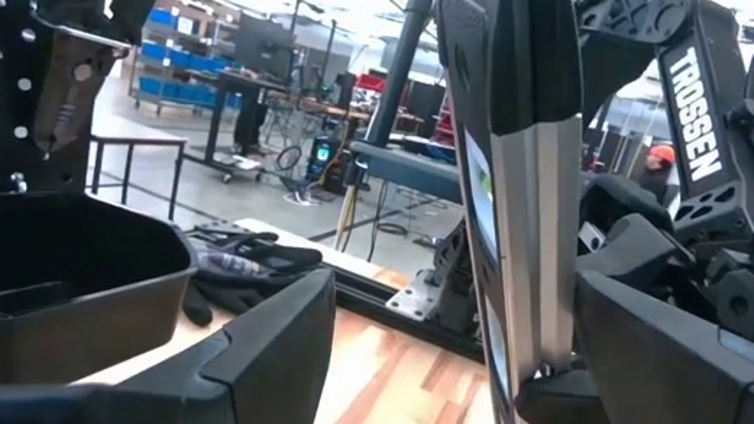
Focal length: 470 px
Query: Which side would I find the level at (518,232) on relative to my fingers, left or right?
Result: right
